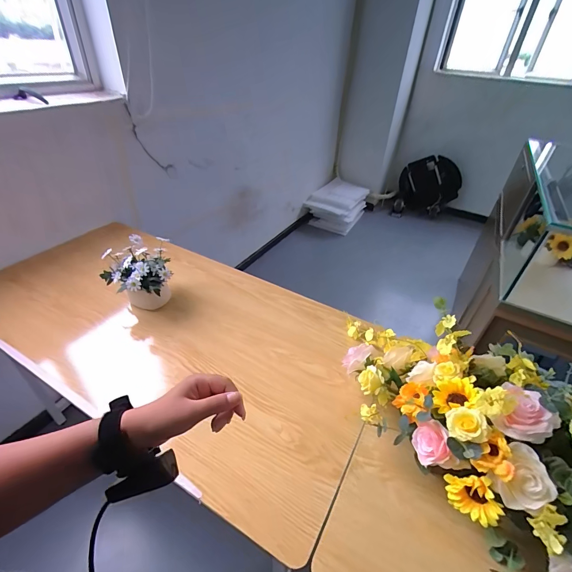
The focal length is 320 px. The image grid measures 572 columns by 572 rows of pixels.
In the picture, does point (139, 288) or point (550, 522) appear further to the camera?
point (139, 288)

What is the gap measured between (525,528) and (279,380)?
1.648 ft

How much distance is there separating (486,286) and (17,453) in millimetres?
1564

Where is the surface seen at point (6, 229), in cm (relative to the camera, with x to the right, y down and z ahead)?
(-90.5, -18.4, 104.2)

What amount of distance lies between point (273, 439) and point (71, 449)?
0.408 m

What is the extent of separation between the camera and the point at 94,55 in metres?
1.160

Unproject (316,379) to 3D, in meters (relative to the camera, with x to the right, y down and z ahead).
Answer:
(0.074, 0.224, 0.771)

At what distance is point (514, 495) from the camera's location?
0.472 meters

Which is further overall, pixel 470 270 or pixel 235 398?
pixel 470 270

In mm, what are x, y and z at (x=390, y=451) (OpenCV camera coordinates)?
(208, 329, 639)

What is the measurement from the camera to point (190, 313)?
920mm

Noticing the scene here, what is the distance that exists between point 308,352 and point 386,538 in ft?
1.327

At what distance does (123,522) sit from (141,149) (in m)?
1.487

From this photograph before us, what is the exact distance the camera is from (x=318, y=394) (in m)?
0.739

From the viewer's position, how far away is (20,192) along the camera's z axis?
1.045 meters

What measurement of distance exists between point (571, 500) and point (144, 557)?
1.174 metres

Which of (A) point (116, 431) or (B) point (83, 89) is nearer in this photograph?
(A) point (116, 431)

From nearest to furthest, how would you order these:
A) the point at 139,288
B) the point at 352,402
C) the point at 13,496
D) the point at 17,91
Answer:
the point at 13,496 < the point at 352,402 < the point at 139,288 < the point at 17,91

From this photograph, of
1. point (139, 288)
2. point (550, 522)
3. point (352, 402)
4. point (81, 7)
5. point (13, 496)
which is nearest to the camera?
point (13, 496)

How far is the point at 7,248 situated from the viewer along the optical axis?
1050mm

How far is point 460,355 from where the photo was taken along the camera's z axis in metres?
0.608

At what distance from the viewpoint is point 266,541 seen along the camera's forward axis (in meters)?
0.524

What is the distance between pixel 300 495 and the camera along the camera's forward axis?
22.79 inches
